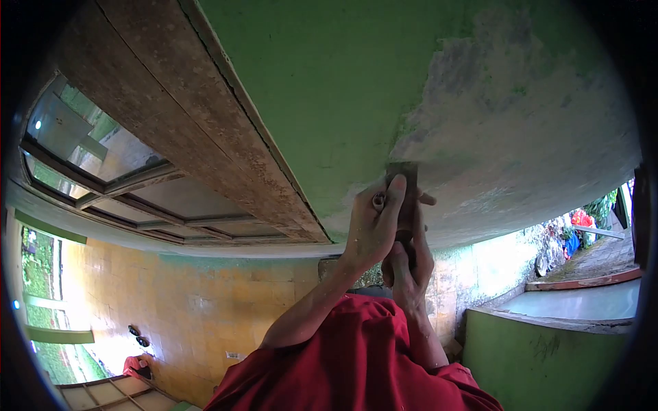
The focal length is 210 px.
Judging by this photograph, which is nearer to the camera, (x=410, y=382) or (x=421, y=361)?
(x=410, y=382)

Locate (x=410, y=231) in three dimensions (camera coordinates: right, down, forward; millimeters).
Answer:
(108, 20, 255)

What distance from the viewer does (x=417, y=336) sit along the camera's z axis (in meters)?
0.297

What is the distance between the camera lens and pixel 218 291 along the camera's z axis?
5.352 ft

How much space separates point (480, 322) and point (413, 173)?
1.706 metres

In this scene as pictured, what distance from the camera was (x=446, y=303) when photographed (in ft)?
4.809

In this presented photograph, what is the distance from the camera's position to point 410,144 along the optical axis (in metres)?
0.185

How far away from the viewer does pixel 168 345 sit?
4.660ft

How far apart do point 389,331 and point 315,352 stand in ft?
0.468

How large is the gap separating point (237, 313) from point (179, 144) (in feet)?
5.962

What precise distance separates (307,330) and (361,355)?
3.79 inches

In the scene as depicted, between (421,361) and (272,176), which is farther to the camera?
(421,361)

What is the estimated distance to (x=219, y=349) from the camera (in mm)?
1489

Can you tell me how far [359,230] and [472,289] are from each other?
1.877m

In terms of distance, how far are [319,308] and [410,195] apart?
19.8 centimetres

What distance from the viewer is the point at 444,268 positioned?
1556 millimetres

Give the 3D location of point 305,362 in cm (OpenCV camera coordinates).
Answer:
(-3.1, 21.1, 24.9)

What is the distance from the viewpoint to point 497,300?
1.387m

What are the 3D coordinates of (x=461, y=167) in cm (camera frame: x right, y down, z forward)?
(17.0, -6.2, 22.3)

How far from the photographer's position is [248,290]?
64.77 inches
